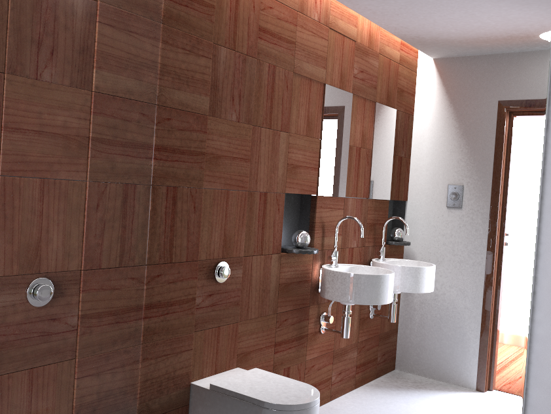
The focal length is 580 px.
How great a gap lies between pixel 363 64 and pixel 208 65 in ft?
2.11

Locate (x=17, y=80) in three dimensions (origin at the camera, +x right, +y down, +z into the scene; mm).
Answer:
(-813, -400, 1838)

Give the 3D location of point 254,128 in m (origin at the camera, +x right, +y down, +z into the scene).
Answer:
(-0.07, -0.27, 2.00)

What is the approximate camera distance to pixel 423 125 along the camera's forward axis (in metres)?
1.64

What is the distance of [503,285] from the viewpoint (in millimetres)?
1500

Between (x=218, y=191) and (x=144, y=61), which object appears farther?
(x=144, y=61)

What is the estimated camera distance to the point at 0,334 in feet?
6.09

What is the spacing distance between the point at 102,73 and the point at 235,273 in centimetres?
86

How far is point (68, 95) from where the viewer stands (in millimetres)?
1985

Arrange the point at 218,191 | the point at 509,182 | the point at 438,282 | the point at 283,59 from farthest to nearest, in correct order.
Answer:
the point at 218,191 > the point at 283,59 > the point at 438,282 > the point at 509,182

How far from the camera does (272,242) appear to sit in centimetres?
194

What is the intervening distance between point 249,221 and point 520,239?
0.89 metres

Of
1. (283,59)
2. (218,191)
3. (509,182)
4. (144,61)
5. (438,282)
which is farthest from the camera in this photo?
(144,61)

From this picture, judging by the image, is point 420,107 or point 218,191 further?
point 218,191

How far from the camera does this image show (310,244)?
1855mm

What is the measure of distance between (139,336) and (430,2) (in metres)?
1.61

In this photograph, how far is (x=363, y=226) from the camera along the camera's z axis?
5.72ft

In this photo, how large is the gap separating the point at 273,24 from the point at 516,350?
4.13 feet

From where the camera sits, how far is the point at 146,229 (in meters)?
2.30

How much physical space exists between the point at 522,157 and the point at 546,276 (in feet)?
1.01

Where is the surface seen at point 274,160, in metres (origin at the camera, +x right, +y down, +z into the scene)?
(0.00, -0.16, 1.95)

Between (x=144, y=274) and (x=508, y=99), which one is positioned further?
(x=144, y=274)

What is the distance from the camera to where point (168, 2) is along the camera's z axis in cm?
227
